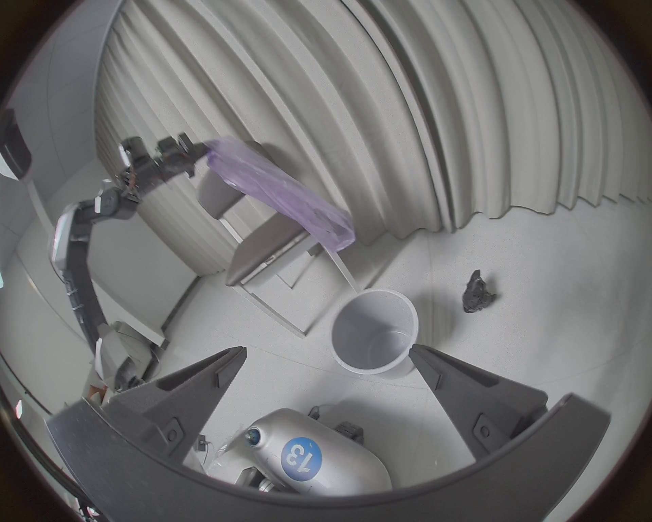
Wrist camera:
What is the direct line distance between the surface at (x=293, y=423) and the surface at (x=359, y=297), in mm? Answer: My estimate is 361 millimeters.
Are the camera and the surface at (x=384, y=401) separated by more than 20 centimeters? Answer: Yep.
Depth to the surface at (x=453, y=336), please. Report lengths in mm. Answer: Close to 460 millimeters.
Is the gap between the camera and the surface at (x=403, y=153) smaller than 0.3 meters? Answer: Nope.
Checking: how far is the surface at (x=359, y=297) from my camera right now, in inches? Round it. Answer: Estimated at 19 inches.
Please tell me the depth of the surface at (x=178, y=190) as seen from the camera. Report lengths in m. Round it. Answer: 1.21 meters.
